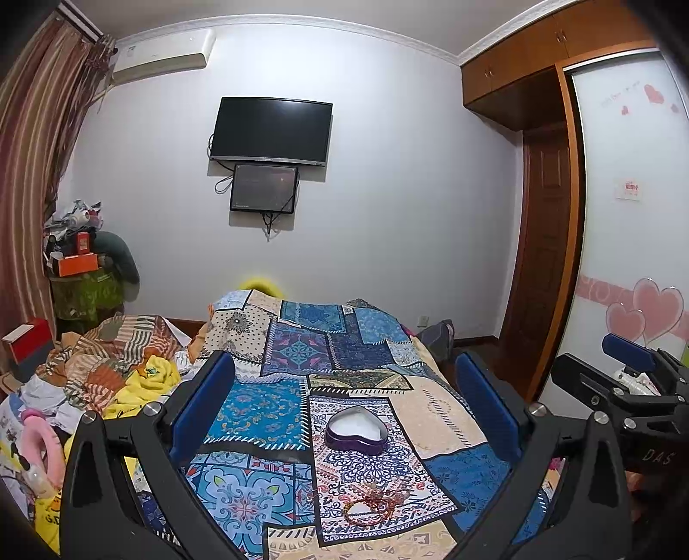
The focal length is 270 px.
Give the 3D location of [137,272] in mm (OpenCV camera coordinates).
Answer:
(-1413, -31, 1390)

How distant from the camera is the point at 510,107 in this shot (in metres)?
1.419

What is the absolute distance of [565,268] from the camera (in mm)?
939

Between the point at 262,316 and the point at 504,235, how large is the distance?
2058 millimetres

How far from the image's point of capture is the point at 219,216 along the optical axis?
58.60 inches

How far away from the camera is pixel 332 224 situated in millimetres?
1658

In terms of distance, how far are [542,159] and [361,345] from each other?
210.0cm

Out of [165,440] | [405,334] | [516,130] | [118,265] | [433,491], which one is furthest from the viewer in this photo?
[516,130]

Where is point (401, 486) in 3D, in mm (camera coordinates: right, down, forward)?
(77, 290, 277)

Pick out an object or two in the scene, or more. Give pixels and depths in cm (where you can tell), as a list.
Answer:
- sliding door [624, 215]
- purple heart-shaped tin [356, 432]: 37.2 cm
- TV [271, 129]: 137.1 cm
- patchwork bedspread [275, 409]: 44.9 cm

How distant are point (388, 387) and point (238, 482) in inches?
15.49

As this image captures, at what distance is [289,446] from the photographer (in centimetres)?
34.7

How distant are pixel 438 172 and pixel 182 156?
69.79 inches

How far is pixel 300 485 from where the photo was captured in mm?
279

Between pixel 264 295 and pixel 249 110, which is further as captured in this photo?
pixel 249 110

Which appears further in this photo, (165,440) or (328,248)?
(328,248)

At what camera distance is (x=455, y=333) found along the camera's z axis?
82.24 inches

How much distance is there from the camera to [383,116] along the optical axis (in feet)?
5.141
